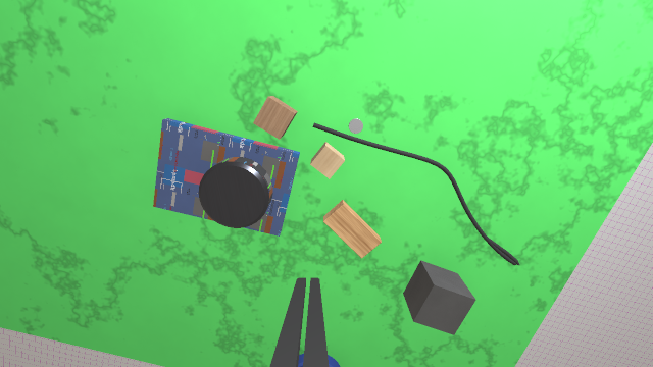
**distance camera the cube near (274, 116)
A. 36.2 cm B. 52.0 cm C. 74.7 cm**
A

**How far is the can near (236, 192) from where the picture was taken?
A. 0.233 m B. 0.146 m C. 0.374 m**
C

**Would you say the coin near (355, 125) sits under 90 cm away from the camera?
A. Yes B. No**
A

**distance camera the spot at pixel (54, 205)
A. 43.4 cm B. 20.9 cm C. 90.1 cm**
A

